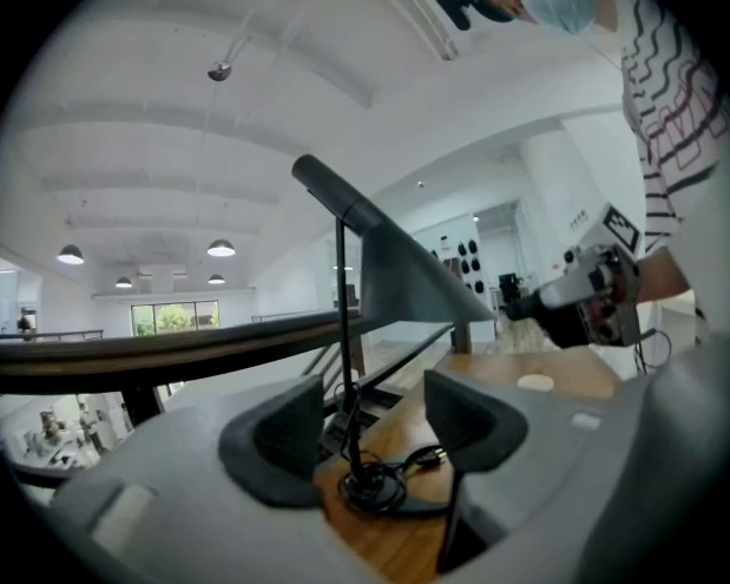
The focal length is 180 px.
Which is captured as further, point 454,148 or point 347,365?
point 454,148

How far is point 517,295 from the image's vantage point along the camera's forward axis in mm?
4663

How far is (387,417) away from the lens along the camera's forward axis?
0.441 m

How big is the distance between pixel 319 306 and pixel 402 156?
9.288 ft

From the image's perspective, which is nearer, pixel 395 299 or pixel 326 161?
pixel 395 299

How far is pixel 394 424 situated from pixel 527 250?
4.376 meters

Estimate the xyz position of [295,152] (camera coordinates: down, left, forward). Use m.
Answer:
(-2.574, 1.300, 2.666)

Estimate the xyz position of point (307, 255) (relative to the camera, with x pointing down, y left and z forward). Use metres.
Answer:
(-0.763, 1.208, 3.580)

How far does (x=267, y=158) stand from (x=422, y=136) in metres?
2.850

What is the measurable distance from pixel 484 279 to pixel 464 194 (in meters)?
1.688

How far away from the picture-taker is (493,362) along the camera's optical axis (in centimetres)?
58.6

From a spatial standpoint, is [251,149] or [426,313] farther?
[251,149]

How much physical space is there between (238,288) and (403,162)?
7.805 m

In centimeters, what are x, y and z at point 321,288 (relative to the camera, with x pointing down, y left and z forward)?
(-7.0, 87.3, 350.5)

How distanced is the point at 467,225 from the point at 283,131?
145.41 inches

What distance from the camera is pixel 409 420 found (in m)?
0.400

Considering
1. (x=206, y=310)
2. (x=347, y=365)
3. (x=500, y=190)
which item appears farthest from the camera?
(x=206, y=310)

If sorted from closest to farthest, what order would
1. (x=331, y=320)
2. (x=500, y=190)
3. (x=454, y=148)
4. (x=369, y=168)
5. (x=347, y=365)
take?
(x=347, y=365) → (x=331, y=320) → (x=454, y=148) → (x=369, y=168) → (x=500, y=190)

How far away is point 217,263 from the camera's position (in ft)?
17.991

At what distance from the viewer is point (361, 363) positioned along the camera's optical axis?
238.4 cm

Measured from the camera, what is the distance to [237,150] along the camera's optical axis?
7.231 feet

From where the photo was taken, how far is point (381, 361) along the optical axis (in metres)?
3.175

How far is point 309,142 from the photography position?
8.311 feet
